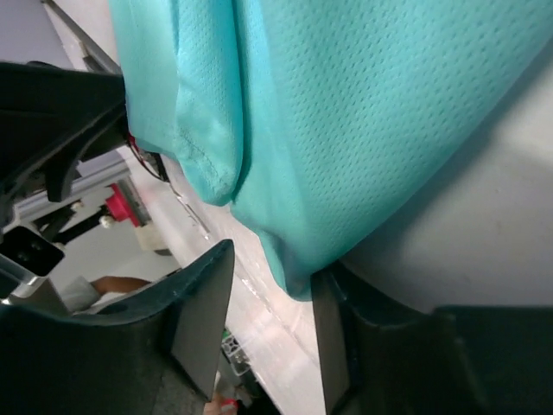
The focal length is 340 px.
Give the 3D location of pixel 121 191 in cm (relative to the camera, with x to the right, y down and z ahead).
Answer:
(-62.6, -5.3, 133.4)

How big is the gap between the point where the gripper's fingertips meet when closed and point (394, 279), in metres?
0.056

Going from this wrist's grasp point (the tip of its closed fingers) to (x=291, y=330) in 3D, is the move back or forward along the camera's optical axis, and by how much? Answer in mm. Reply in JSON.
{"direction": "forward", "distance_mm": 118}

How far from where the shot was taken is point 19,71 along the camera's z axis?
0.557 feet

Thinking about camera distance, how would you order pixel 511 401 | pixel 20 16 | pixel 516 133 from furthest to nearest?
pixel 20 16 → pixel 516 133 → pixel 511 401

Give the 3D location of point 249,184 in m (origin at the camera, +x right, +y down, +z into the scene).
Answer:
(-0.012, -0.008, 0.129)

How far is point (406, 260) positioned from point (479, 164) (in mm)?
44

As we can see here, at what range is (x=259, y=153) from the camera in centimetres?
11.5

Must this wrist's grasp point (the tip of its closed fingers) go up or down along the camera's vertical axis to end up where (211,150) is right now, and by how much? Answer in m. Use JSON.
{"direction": "up", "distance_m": 0.039}

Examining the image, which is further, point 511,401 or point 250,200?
point 250,200

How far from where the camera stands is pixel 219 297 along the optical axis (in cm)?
11.4

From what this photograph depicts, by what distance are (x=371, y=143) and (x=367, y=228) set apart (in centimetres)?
2.7

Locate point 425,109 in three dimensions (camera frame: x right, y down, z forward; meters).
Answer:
(0.027, -0.018, 0.062)

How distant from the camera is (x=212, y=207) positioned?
0.274 m

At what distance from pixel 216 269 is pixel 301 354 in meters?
0.207

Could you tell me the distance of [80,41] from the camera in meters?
0.400

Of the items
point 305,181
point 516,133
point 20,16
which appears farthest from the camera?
point 20,16

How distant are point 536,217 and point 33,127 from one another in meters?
0.217

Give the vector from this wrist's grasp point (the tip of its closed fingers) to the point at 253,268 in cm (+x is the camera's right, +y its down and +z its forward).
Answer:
(-1.5, 3.0, 11.5)

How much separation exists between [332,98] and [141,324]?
0.058 metres

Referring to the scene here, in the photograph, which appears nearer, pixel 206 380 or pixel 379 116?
pixel 379 116

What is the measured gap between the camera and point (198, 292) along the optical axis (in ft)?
0.291

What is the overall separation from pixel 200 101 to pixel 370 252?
0.078 m

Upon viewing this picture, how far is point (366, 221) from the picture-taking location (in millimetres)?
88

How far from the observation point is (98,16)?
28.8 cm

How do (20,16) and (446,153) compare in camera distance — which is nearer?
(446,153)

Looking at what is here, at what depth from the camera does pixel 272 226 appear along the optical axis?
12.4 cm
